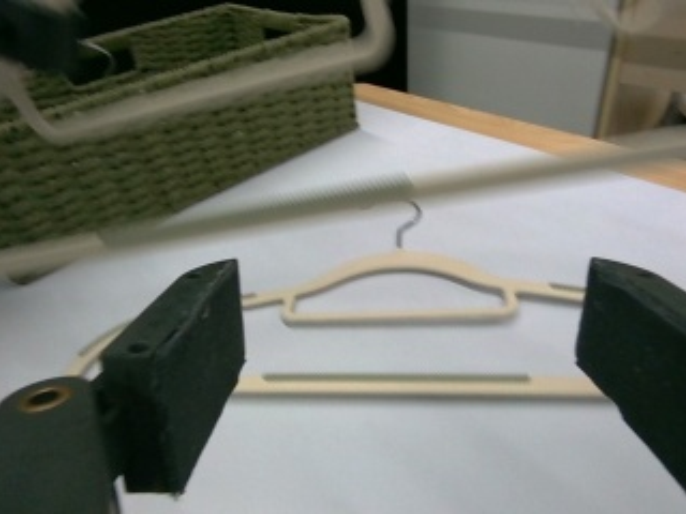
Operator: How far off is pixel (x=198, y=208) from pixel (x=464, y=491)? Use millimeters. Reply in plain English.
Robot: Pixel (x=464, y=491) and pixel (x=198, y=208) sit about 348 millimetres from each other.
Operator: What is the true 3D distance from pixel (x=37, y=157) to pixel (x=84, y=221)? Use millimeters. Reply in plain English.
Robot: Pixel (x=84, y=221) lies at a distance from pixel (x=37, y=157) of about 61 millimetres.
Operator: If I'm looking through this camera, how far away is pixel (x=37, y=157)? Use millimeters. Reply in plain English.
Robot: From the lens, pixel (x=37, y=157) is about 363 millimetres away.
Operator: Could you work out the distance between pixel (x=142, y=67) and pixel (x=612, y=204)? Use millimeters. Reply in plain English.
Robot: Pixel (x=142, y=67) and pixel (x=612, y=204) are 572 millimetres apart.
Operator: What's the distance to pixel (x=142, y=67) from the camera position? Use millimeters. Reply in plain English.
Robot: The image puts pixel (x=142, y=67) at a depth of 612 millimetres.
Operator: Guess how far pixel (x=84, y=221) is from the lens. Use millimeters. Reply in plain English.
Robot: Seen from the camera, pixel (x=84, y=221) lies at a depth of 400 millimetres.
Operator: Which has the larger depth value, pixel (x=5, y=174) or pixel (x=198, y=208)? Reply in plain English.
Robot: Of pixel (x=5, y=174) and pixel (x=198, y=208), the more distant from the viewpoint is pixel (x=198, y=208).
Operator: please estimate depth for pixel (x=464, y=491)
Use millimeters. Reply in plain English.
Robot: Looking through the camera, pixel (x=464, y=491) is about 209 millimetres away.
